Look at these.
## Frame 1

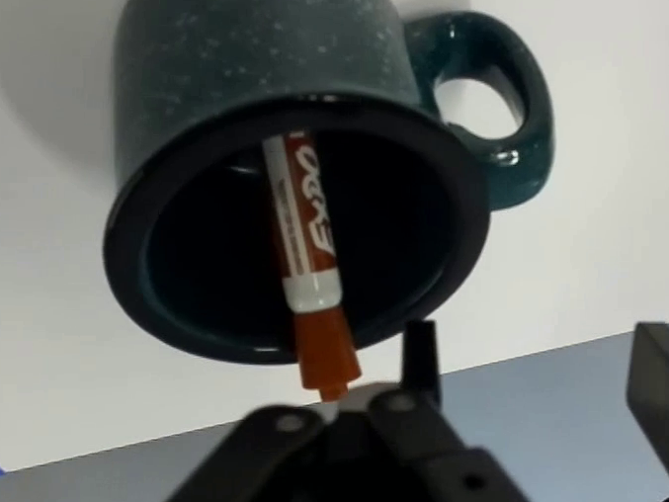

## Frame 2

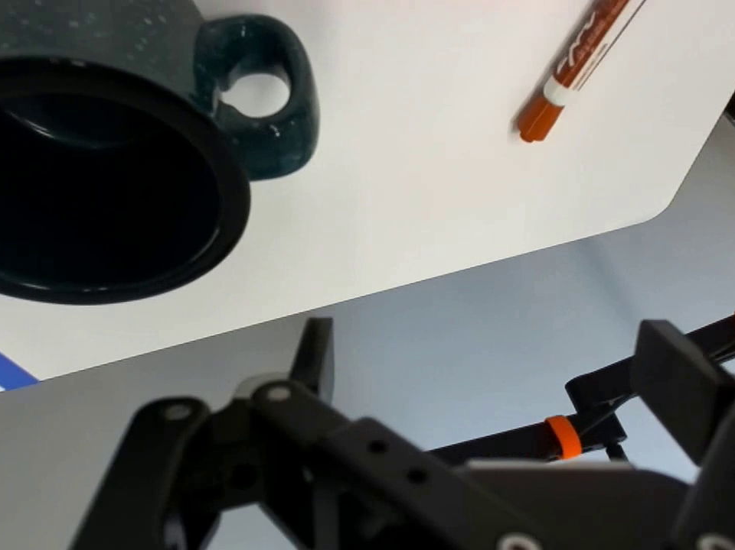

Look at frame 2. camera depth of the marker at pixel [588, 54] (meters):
0.292
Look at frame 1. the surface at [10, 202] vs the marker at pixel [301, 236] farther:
surface at [10, 202]
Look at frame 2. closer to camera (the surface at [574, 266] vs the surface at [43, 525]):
surface at [43, 525]
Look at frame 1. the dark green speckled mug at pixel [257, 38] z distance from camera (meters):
0.178
